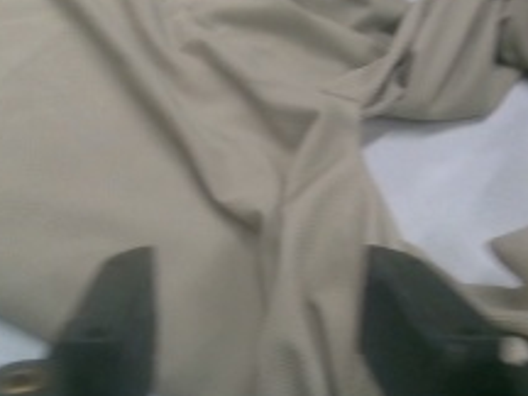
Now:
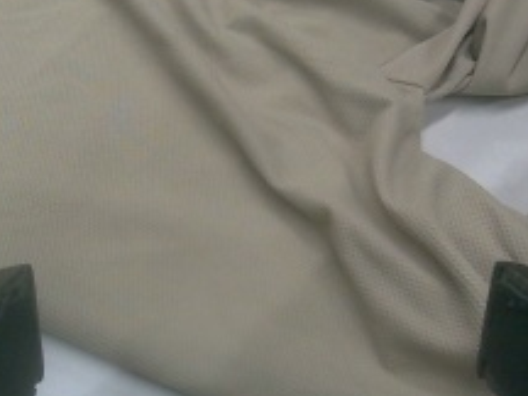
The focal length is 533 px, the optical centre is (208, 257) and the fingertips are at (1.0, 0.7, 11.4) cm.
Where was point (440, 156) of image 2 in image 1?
[367, 171]
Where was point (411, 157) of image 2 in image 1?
[340, 172]
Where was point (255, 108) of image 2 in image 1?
[204, 125]
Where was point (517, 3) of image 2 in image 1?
[439, 40]
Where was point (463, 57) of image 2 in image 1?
[393, 84]
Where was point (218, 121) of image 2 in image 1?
[169, 134]
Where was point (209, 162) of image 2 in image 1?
[159, 172]
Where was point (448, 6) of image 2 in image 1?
[380, 38]
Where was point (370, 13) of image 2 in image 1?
[311, 41]
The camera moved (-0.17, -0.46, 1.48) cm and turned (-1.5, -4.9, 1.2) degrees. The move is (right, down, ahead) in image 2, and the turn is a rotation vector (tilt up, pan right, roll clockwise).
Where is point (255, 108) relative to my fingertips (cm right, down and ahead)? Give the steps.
In image 1: (204, 125)
Lens distortion: small
With the camera's turn undone = (204, 125) rotated by (1.5, 4.9, -1.2) degrees = (247, 109)
Parallax in x = 247 - 255 = -8 px, too small to triangulate
Depth by eye: about 19.1 cm
Right of the camera = (x - centre x) * depth / focal length = (255 - 208) * 19.1 / 533 = 1.7 cm
Down from the camera = (y - centre y) * depth / focal length = (108 - 257) * 19.1 / 533 = -5.3 cm
Offset = (right, down, depth) - fingertips = (1.7, -5.3, 19.1) - (1.0, 0.7, 11.4) = (0.7, -6.0, 7.7) cm
Between the fingers? no
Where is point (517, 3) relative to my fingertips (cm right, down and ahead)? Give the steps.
In image 1: (439, 40)
Lens distortion: small
With the camera's turn undone = (439, 40) rotated by (1.5, 4.9, -1.2) degrees = (493, 8)
Parallax in x = 493 - 517 = -24 px
Pixels from centre = 493 - 208 = 285 px
Depth = (focal length * move right - pixels from centre * move ahead) / parallax = (533 * (-0.17) - 285 * 1.48) / (-24) = (-90.61 - 421.8) / (-24) = -512.41 / (-24) = 21.4 cm
Right of the camera: about 12.6 cm
Down from the camera: about -10.3 cm
Offset = (right, down, depth) - fingertips = (12.6, -10.3, 21.4) - (1.0, 0.7, 11.4) = (11.6, -11.0, 10.0) cm
Between the fingers? no
